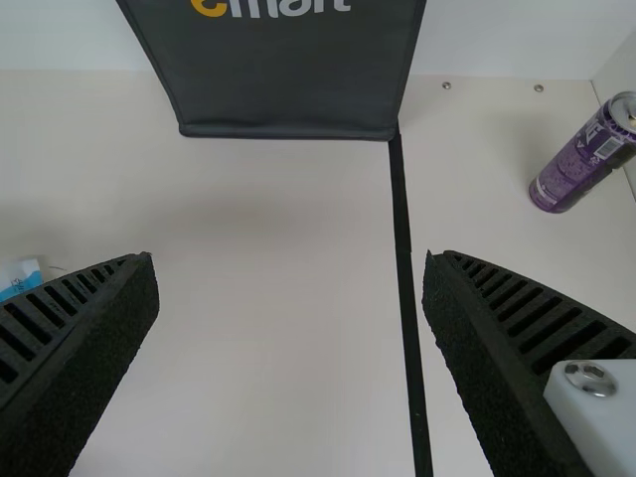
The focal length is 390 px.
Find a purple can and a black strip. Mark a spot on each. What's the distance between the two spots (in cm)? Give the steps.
Purple can: at (601, 148), depth ≈ 38.9 cm
Black strip: at (398, 183), depth ≈ 51.2 cm
Difference across the image ≈ 18.1 cm
Depth difference = 51.2 - 38.9 = 12.3 cm
Total distance = √(difference across the image² + depth difference²) = √(18.1² + 12.3²) = 21.9 cm
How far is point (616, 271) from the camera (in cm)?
46.6
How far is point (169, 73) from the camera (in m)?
0.45
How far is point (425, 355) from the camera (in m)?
0.42
